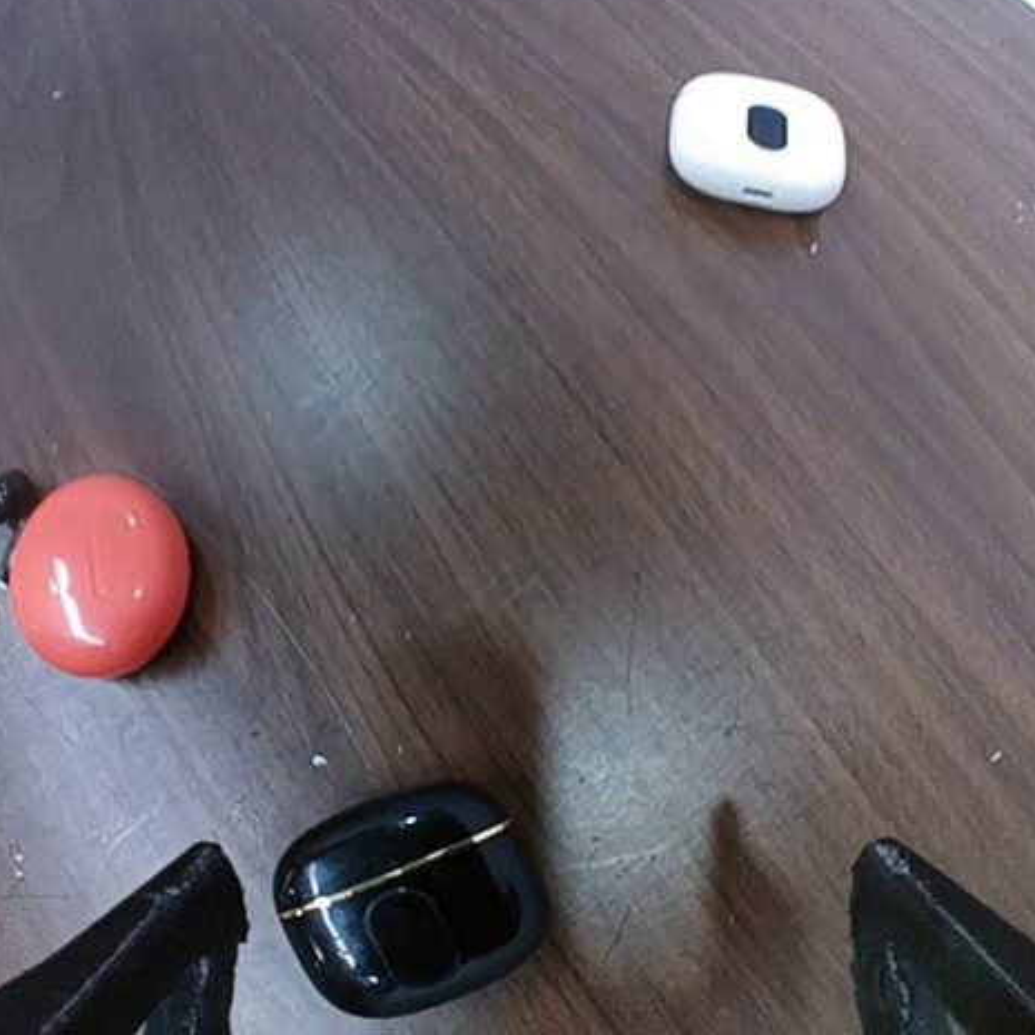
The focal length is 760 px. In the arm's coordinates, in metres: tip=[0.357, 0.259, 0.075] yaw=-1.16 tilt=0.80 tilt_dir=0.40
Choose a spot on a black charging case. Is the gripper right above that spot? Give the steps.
Black charging case: at (412, 902)
Going straight down, the gripper lands at: (545, 862)
Error right in the image ≈ -0.025 m
Error up in the image ≈ -0.007 m
Image right, in the arm's axes = (cos(yaw), sin(yaw)) = (cos(-1.16), sin(-1.16)) = (0.399, -0.917)
Image up, in the arm's axes = (-sin(yaw), cos(yaw)) = (0.917, 0.399)
Move = error right × image right + error up × image up = -0.025 × (0.399, -0.917) + (-0.007) × (0.917, 0.399) = (-0.016, 0.020) m
Goal = tip + move = (0.357, 0.259) + (-0.016, 0.020) = (0.341, 0.279) m
Distance to move = √((-0.016)² + 0.020²) = 0.026 m
Lined up (within 0.02 m)? 0.026 ≥ 0.02, so no
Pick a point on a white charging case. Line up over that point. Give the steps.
White charging case: at (757, 143)
Going straight down, the gripper lands at: (545, 862)
Error right in the image ≈ 0.064 m
Error up in the image ≈ 0.180 m
Image right, in the arm's axes = (cos(yaw), sin(yaw)) = (cos(-1.16), sin(-1.16)) = (0.399, -0.917)
Image up, in the arm's axes = (-sin(yaw), cos(yaw)) = (0.917, 0.399)
Move = error right × image right + error up × image up = 0.064 × (0.399, -0.917) + 0.180 × (0.917, 0.399) = (0.191, 0.013) m
Goal = tip + move = (0.357, 0.259) + (0.191, 0.013) = (0.548, 0.272) m
Distance to move = √(0.191² + 0.013²) = 0.191 m
Lined up already (within 0.02 m)? 0.191 ≥ 0.02, so no
